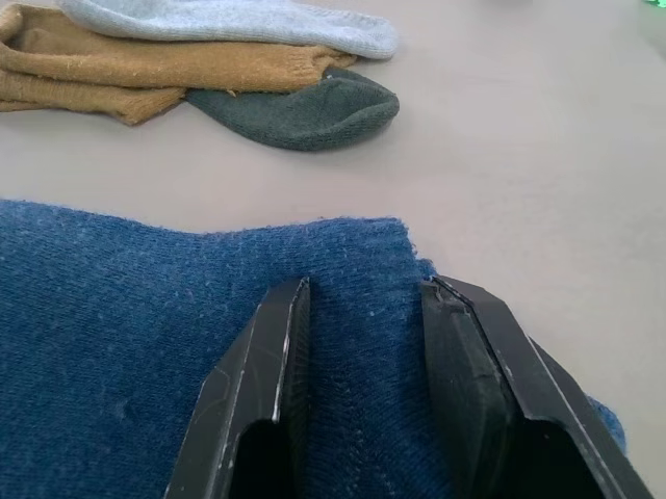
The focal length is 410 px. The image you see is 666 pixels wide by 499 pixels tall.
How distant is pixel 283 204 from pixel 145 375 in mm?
76

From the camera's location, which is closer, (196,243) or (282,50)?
(196,243)

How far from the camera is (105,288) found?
0.310 ft

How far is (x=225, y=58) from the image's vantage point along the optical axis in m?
0.195

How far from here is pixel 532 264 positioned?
0.130 m

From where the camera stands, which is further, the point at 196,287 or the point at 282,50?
the point at 282,50

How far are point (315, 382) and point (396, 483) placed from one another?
25mm

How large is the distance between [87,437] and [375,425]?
56 millimetres

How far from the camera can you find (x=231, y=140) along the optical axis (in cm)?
16.9

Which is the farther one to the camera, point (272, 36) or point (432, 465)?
point (272, 36)

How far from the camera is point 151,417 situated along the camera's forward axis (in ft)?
0.270

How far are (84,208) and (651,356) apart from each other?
17.7 cm

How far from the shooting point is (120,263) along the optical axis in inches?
3.90

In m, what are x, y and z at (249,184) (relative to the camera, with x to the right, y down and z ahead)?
(-0.028, -0.024, 0.150)

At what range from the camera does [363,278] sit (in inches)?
3.81

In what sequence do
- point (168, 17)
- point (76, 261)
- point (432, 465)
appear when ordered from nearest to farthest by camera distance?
point (432, 465) < point (76, 261) < point (168, 17)

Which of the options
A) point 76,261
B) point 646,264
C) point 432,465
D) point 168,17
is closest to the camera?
point 432,465

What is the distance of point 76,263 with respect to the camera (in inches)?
3.80

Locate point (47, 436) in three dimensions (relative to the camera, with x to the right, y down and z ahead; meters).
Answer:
(-0.054, 0.036, 0.078)

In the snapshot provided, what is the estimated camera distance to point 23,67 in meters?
0.169

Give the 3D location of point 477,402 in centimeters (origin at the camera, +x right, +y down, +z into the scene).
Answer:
(2.2, 2.3, 6.0)

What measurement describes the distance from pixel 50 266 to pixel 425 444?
91mm

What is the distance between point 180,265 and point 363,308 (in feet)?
0.152
